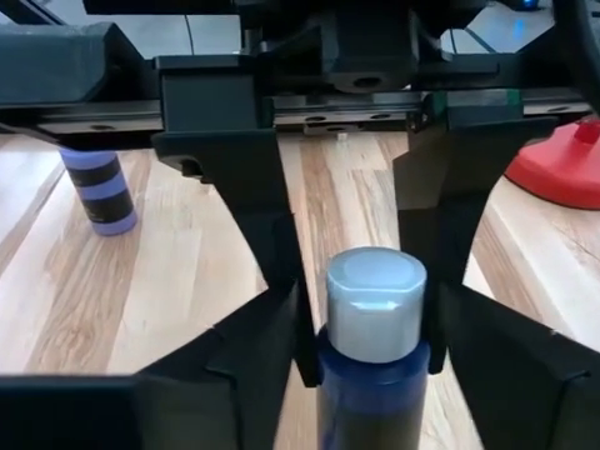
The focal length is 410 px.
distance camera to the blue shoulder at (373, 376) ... 10.9 cm
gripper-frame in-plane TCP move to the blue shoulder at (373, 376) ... right by 0.0 cm / down by 2.0 cm
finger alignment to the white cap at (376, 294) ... right by 0.1 cm / up by 0.3 cm
